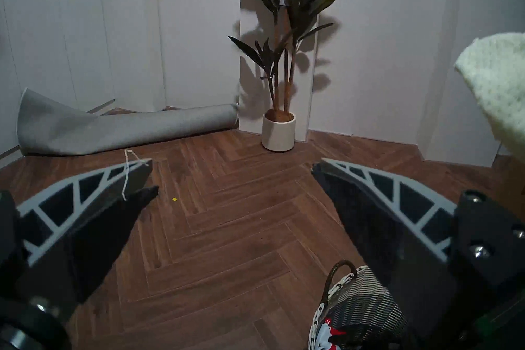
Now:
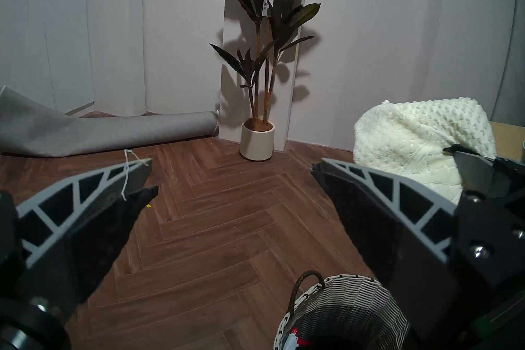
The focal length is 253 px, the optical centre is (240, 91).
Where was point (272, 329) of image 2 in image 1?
[304, 320]
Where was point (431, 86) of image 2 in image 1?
[454, 70]
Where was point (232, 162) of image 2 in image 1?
[254, 154]
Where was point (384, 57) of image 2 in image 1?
[405, 42]
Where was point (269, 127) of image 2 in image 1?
[290, 117]
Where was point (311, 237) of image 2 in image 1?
[338, 226]
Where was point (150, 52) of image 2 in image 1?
[167, 48]
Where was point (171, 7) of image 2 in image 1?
[186, 2]
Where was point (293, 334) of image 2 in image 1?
[326, 324]
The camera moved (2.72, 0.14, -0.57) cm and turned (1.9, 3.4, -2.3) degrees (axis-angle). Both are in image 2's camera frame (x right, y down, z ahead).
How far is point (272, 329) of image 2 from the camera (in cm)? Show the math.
Same point in image 1: (304, 320)
Lens distortion: too large to triangulate
Depth ≈ 67.8 cm
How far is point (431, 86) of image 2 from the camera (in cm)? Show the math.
Same point in image 1: (454, 70)
Lens distortion: too large to triangulate
Depth ≈ 139.7 cm
